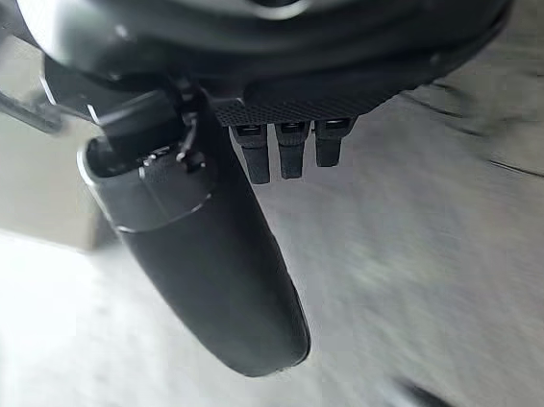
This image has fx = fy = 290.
- which is deeper point (518, 259) or point (195, 189)
- Comparing point (195, 189) and point (518, 259), the more distant object is point (518, 259).
- What's the distance to point (309, 396) from the camera position? A rough figure will do.
- The distance between the lens and point (309, 396) is 61 cm.
- farther from camera: point (420, 290) than point (184, 197)?
- yes
- What's the length of the vector from point (449, 262) to point (71, 103)? A rough figure will do.
- In the real scene, point (449, 262) and point (71, 103) are separated by 65 cm, point to point.
- Which of point (449, 262) and point (71, 103) is at the greater distance from the camera?
- Given point (449, 262) and point (71, 103), the farther one from the lens is point (449, 262).
- Can you estimate how far point (184, 197) is from point (420, 290)? A rough figure will do.
- From point (420, 290) to point (184, 197) it is 62 cm.
